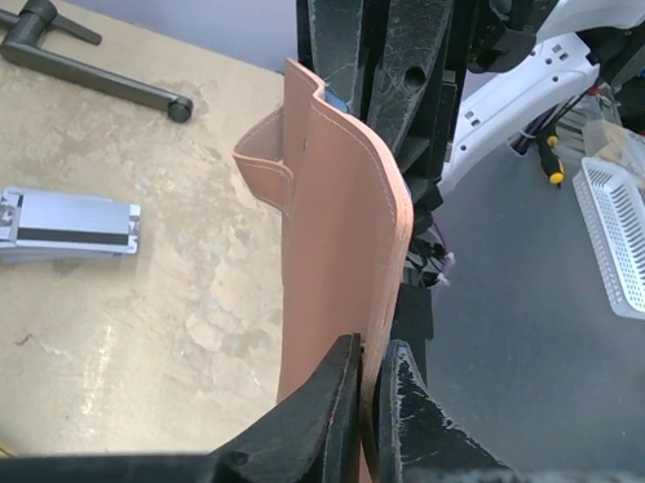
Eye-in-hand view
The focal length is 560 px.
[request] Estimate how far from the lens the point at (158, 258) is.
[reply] 57.5 cm.
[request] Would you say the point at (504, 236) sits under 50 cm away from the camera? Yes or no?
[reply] No.
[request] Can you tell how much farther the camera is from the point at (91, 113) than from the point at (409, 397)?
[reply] 55.0 cm.
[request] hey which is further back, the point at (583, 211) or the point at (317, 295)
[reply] The point at (583, 211).
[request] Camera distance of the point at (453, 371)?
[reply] 59.7 cm.
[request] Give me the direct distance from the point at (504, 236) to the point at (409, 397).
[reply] 68.5 cm.
